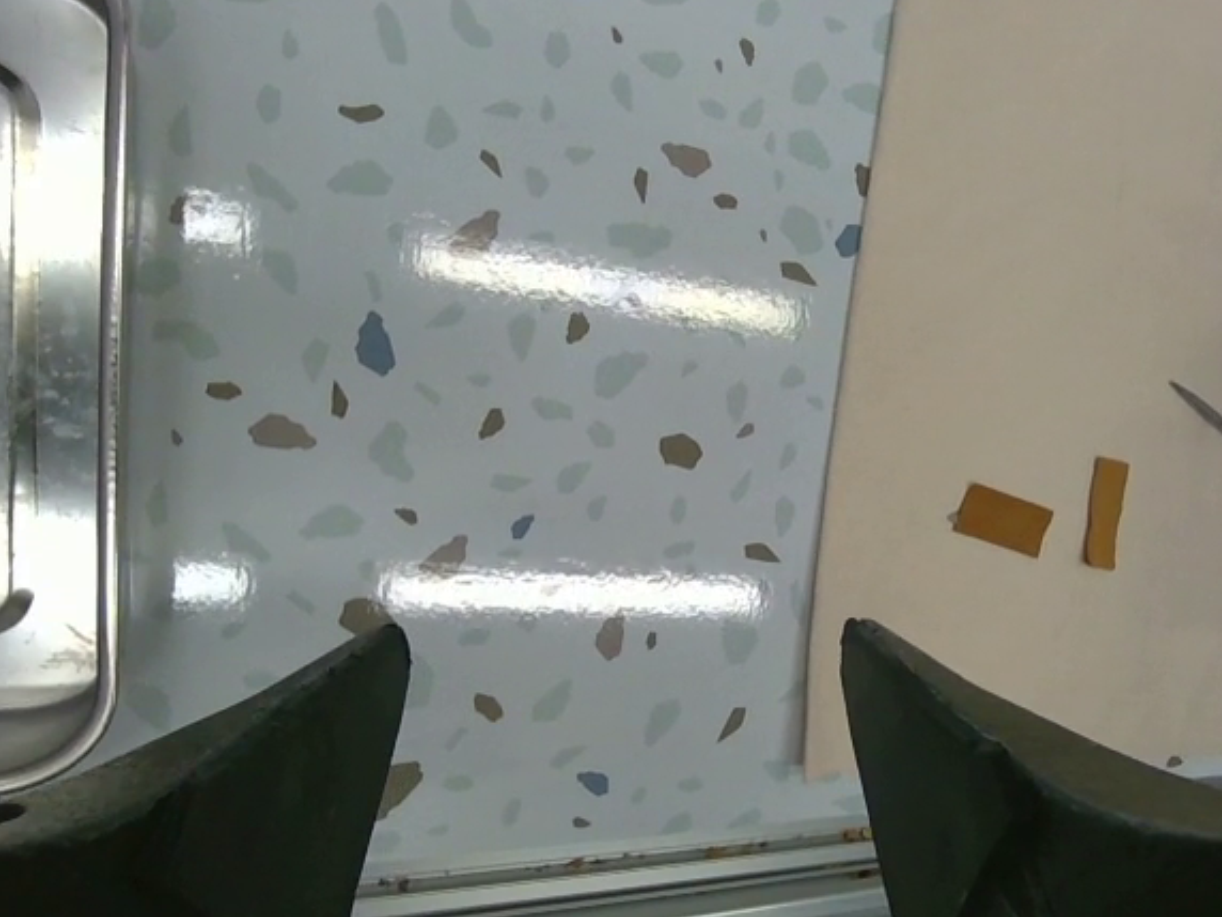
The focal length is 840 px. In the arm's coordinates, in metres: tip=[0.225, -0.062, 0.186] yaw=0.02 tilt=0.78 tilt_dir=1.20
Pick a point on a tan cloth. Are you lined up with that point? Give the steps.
Tan cloth: pixel (1107, 148)
Where the gripper would land if lowered straight down: (477, 497)
Offset right in the picture ≈ 0.302 m
Offset up in the picture ≈ 0.155 m
Picture right, in the arm's axes = (cos(yaw), sin(yaw)) = (cos(0.02), sin(0.02)) = (1.000, 0.020)
Picture up, in the arm's axes = (-sin(yaw), cos(yaw)) = (-0.020, 1.000)
Move = offset right × picture right + offset up × picture up = 0.302 × (1.000, 0.020) + 0.155 × (-0.020, 1.000) = (0.299, 0.161) m
Target = tip + move = (0.225, -0.062) + (0.299, 0.161) = (0.524, 0.099) m
Distance to move = √(0.299² + 0.161²) = 0.340 m
Lined up (within 0.02 m)? 0.340 ≥ 0.02, so no
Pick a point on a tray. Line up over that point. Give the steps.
Tray: pixel (48, 26)
Where the gripper would land if lowered straight down: (477, 497)
Offset right in the picture ≈ -0.122 m
Offset up in the picture ≈ 0.147 m
Picture right, in the arm's axes = (cos(yaw), sin(yaw)) = (cos(0.02), sin(0.02)) = (1.000, 0.020)
Picture up, in the arm's axes = (-sin(yaw), cos(yaw)) = (-0.020, 1.000)
Move = offset right × picture right + offset up × picture up = -0.122 × (1.000, 0.020) + 0.147 × (-0.020, 1.000) = (-0.125, 0.145) m
Target = tip + move = (0.225, -0.062) + (-0.125, 0.145) = (0.100, 0.083) m
Distance to move = √((-0.125)² + 0.145²) = 0.191 m
Already lined up (within 0.02 m)? 0.191 ≥ 0.02, so no
